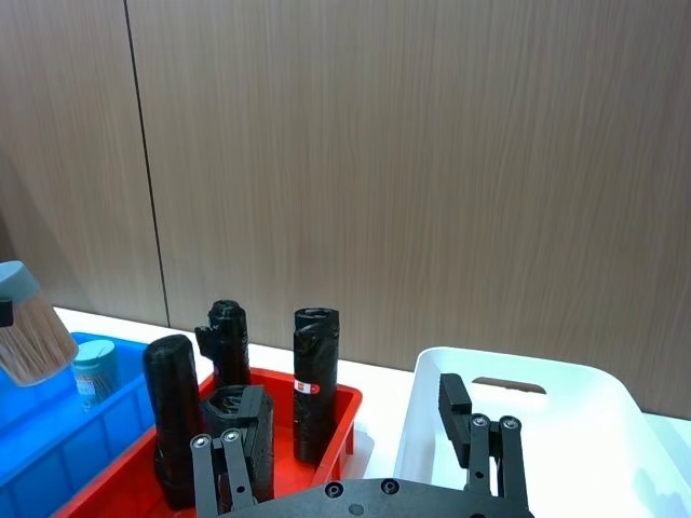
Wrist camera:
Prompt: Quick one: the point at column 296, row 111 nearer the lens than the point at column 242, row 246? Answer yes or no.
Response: yes

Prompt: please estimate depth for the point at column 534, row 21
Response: 45.2 cm

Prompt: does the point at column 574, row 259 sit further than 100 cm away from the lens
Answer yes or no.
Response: no

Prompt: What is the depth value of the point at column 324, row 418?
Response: 43.2 cm

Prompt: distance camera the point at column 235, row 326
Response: 44.3 cm

